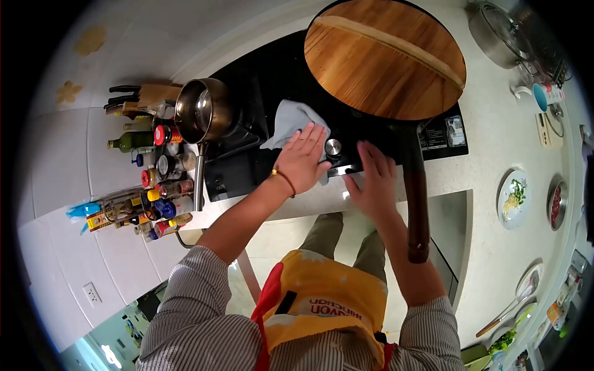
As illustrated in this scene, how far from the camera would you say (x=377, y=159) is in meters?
0.36

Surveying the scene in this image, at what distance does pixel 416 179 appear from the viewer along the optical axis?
0.23 m

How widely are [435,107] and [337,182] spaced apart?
11.60 inches

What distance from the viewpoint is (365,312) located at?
1.684 feet

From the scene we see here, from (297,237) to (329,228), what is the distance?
0.68m

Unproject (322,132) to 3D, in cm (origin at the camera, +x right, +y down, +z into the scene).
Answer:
(3.1, -15.2, 42.3)

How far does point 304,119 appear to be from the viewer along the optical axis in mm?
419

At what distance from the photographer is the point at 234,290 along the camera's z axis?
2164 millimetres

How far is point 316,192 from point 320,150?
114mm

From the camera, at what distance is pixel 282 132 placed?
1.442 feet

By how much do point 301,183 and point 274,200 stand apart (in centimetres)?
6.9

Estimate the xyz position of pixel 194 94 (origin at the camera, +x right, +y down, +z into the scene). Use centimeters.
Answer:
(-33.2, -30.4, 42.4)

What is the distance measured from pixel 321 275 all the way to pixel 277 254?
1256 mm

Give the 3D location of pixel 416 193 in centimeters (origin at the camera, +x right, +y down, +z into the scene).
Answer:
(14.5, -0.7, 22.9)

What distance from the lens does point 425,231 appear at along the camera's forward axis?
21.9 centimetres

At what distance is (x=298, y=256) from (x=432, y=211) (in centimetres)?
119.2

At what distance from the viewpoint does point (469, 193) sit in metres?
0.39

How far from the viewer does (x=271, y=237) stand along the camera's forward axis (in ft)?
5.32
